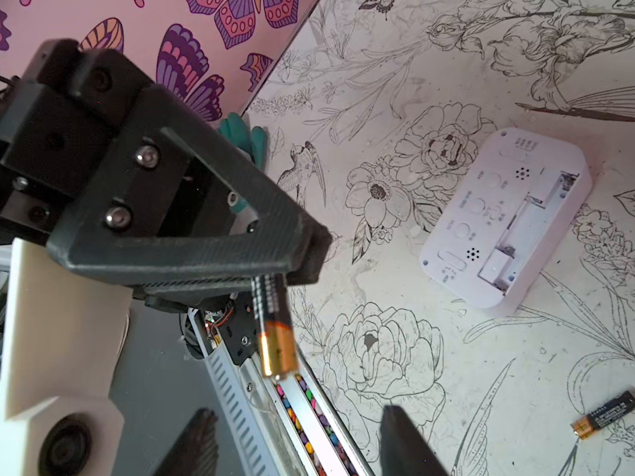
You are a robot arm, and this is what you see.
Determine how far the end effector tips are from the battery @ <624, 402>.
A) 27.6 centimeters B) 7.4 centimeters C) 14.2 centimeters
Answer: A
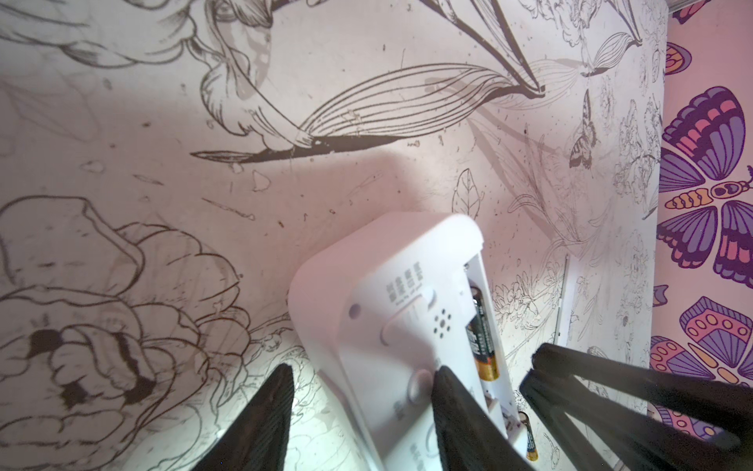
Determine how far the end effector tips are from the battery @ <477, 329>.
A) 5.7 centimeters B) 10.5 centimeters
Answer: A
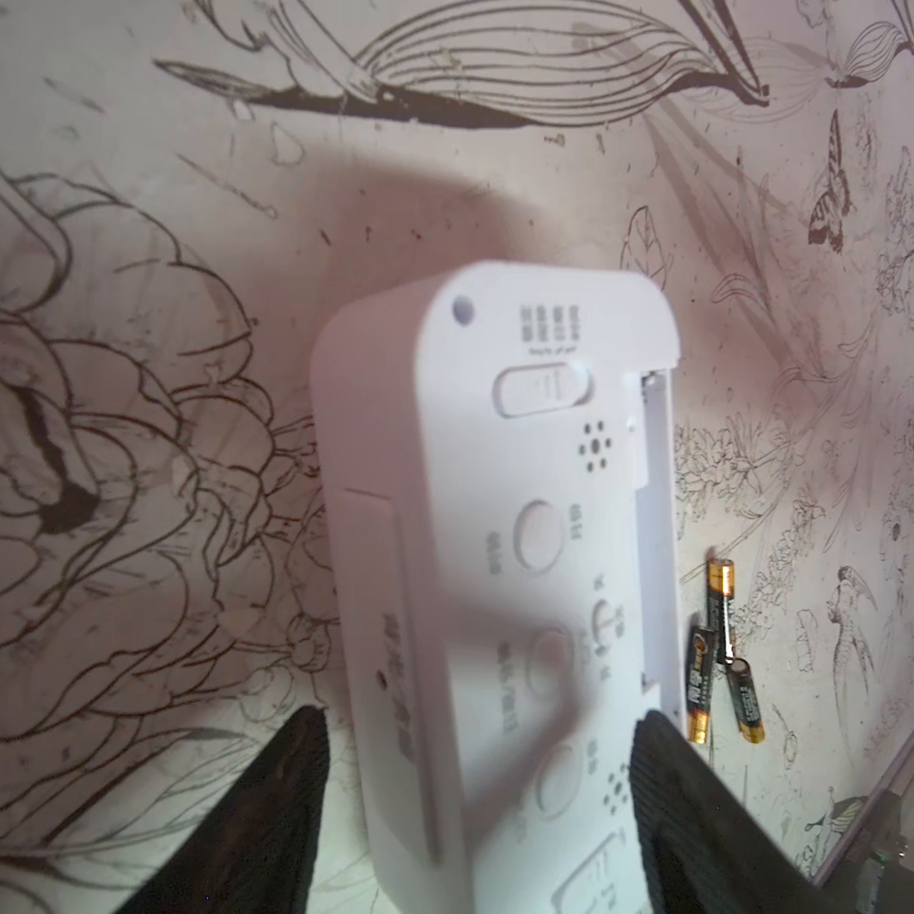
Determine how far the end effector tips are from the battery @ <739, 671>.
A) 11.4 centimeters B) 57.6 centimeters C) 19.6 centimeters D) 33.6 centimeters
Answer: C
